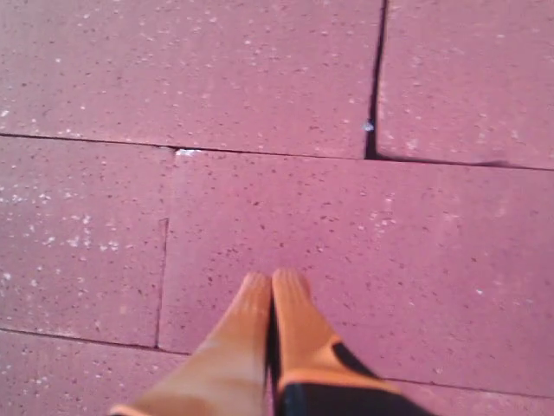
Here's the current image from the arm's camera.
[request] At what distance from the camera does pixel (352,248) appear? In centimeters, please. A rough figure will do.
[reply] ~24 centimeters
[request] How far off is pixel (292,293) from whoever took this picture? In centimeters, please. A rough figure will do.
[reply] ~10 centimeters
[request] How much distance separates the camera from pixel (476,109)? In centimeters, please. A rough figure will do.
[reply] ~23 centimeters
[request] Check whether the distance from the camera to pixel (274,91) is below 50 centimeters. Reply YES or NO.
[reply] YES
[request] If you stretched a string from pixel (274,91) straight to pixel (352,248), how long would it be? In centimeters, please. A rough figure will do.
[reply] ~10 centimeters
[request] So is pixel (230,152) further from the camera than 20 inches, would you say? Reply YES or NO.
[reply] NO
